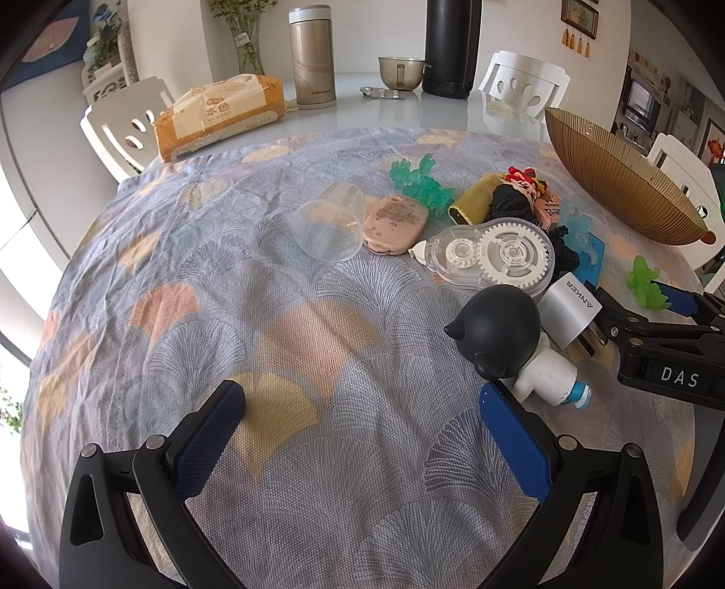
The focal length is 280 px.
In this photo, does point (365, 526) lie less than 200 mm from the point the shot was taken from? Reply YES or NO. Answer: YES
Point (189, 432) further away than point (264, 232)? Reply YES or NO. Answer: NO
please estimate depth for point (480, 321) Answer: 100 mm
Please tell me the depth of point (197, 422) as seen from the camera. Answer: 76 mm
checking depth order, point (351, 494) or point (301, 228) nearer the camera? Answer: point (351, 494)
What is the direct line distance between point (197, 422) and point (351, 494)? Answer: 63 mm
